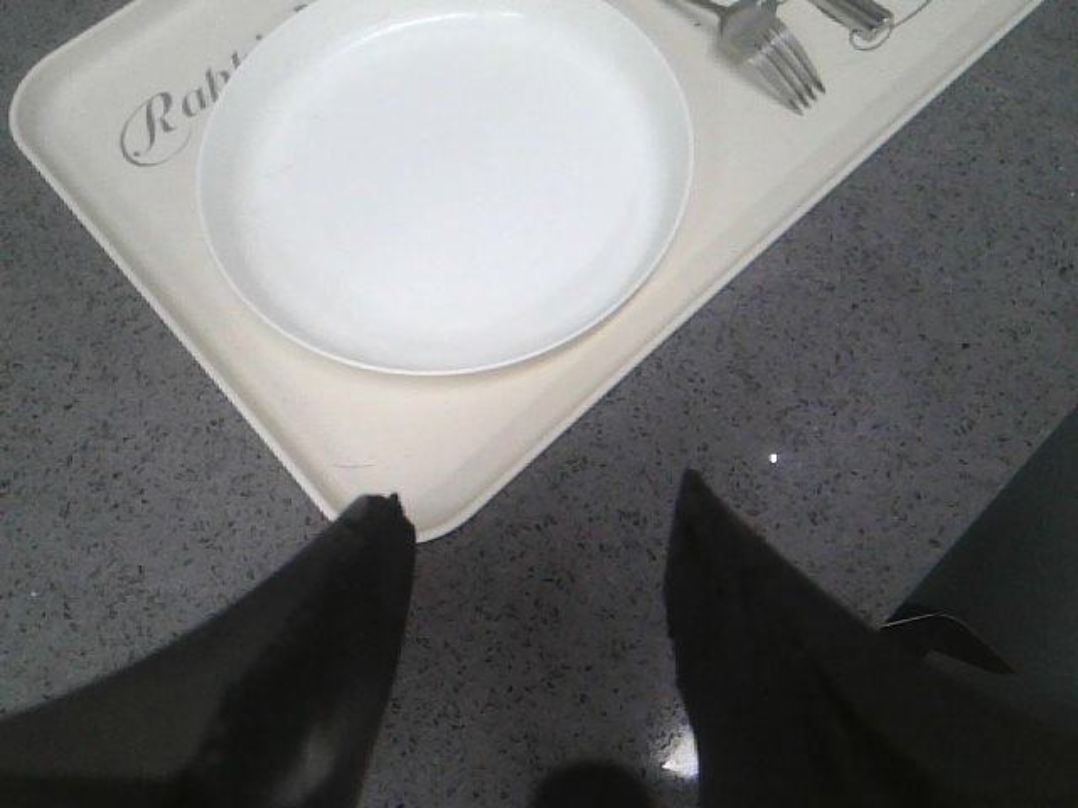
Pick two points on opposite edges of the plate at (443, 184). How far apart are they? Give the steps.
Actual span ≈ 18.1 cm
Edges: (197, 186), (688, 186)
Span in the image = 688 - 197 = 491 px
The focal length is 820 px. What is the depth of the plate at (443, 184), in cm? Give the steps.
Depth = focal length * actual span / span in the image = 820 * 18.1 / 491 = 30.2 cm
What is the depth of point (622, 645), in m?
0.257
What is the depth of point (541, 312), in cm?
30.0
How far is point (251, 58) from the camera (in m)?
0.330
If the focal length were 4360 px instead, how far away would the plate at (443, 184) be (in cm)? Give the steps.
Depth = focal length * actual span / span in the image = 4360 * 18.1 / 491 = 160.7 cm
